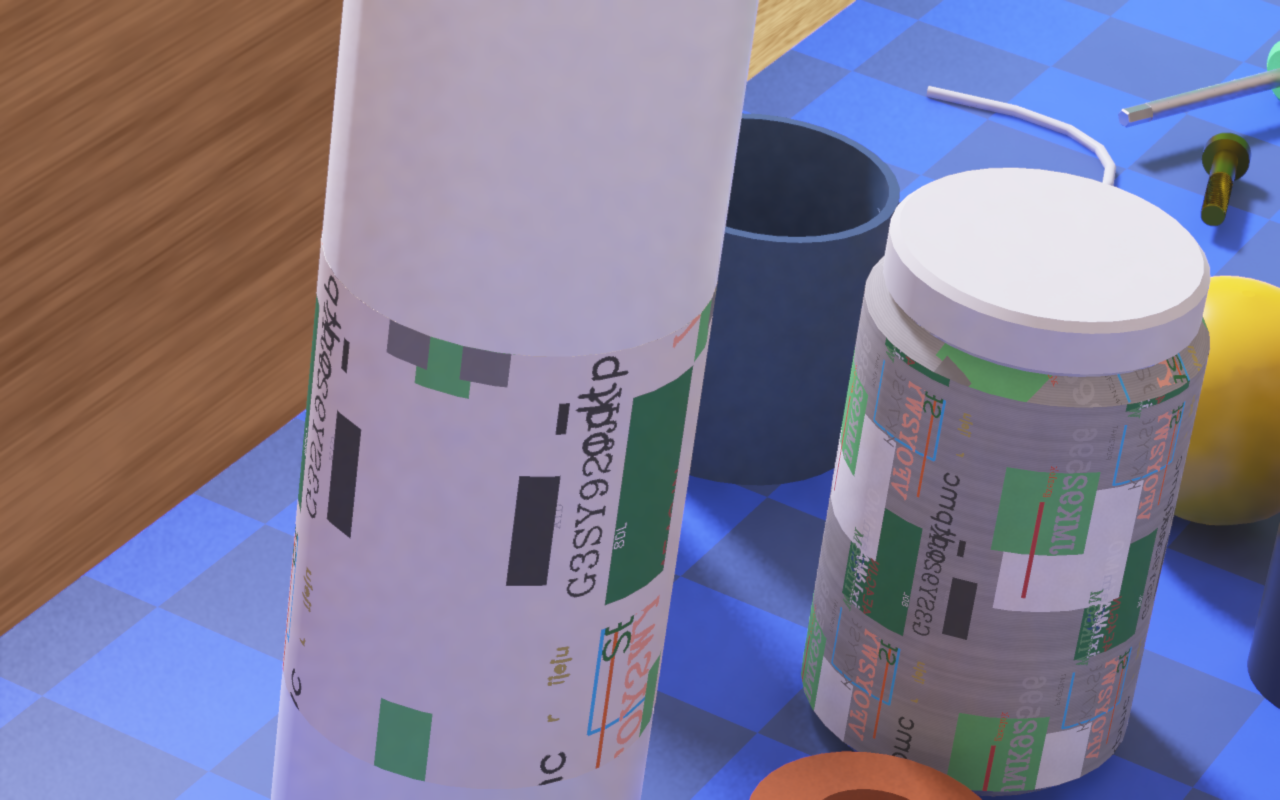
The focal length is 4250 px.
Distance from the bolt @ (1222, 172) to the jar @ (1007, 477), in mm? Return JSON.
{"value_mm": 357}
Measure the spot at pixel (1162, 415) to the spot at pixel (879, 518), straight line. Report lengths in mm. Return JSON.
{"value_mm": 73}
How far back from the lens is the bolt @ (1222, 172), in mm? Return JSON.
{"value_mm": 1330}
Has the jar @ (1007, 477) got more than 600 mm of space between it and the camera? Return JSON.
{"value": true}
distance from the spot at pixel (1025, 668) to the spot at pixel (689, 577), in mm? Return JSON.
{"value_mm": 125}
how far away is the spot at pixel (691, 481) from the spot at pixel (829, 485)
Report lengths in mm. Return JSON.
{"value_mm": 39}
